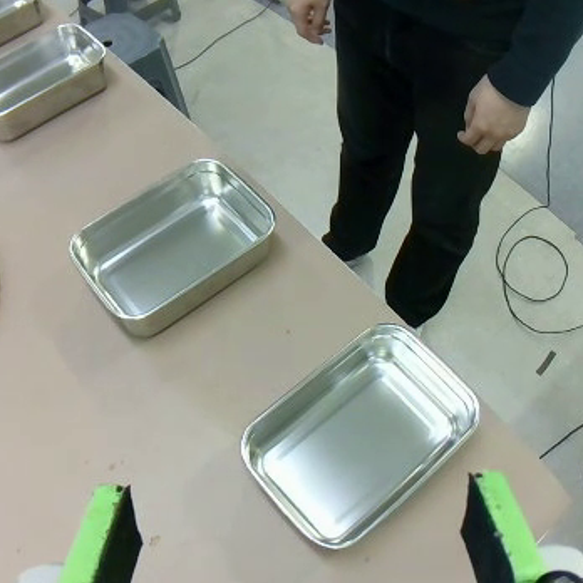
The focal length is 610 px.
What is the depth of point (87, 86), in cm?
73.0
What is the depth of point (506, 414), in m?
1.473
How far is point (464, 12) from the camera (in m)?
0.702
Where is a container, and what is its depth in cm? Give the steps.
Position in the image: (362, 434)
Opposite edges: (276, 505), (445, 365)
Size in pixels = √((445 − 276)² + (505 − 365)²) = 219 px
True size ≈ 18.8 cm
Depth = focal length × true size / size in pixels = 610 × 18.8 / 219 = 52.4 cm
